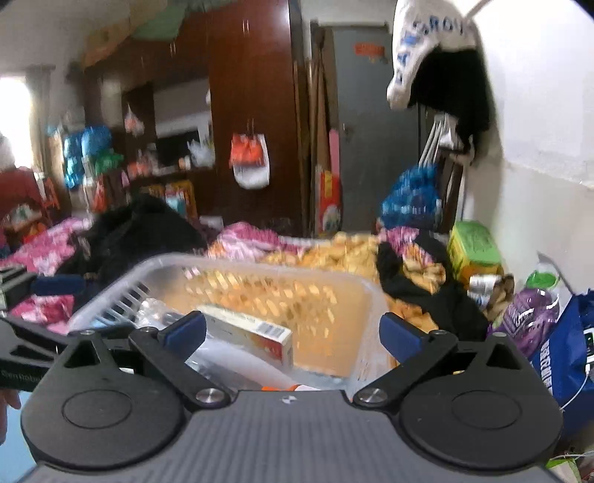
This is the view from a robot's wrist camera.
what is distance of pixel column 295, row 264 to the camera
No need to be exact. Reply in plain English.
Estimated at 1.1 m.

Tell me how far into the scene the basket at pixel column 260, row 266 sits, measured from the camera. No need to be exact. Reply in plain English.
I'd say 0.3 m.

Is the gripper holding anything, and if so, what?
It appears to be holding nothing, as its two jaws are apart with no object clearly gripped between them.

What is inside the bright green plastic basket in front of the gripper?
The basket is clear or whitish, not green; it holds a small carton and some plastic items.

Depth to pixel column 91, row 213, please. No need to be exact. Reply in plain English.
Close to 2.4 m.

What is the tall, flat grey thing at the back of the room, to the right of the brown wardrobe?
It is a door.

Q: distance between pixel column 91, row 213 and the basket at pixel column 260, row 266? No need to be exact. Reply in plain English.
Roughly 3.0 m.

